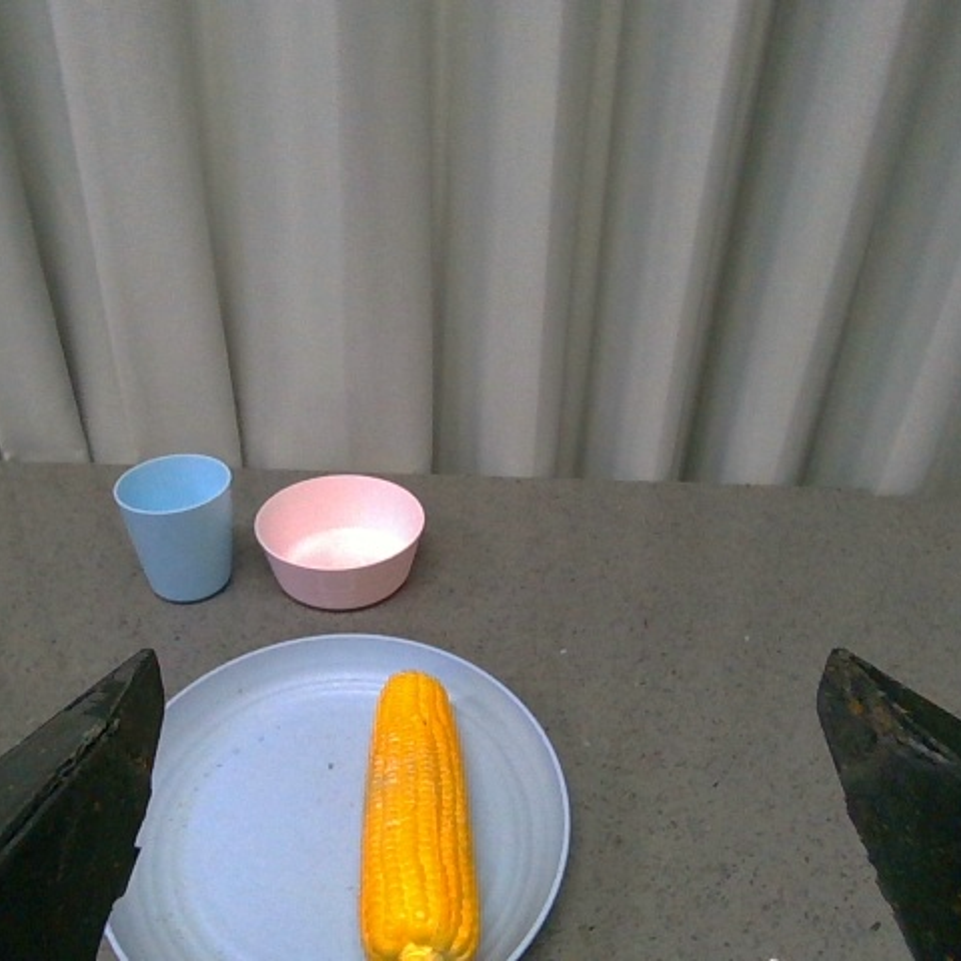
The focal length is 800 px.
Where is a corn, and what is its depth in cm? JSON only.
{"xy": [419, 889], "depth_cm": 31.8}
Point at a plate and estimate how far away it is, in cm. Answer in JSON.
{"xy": [245, 875], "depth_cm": 37.1}
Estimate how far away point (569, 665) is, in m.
0.498
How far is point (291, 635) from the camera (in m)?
0.530
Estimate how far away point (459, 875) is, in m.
0.330
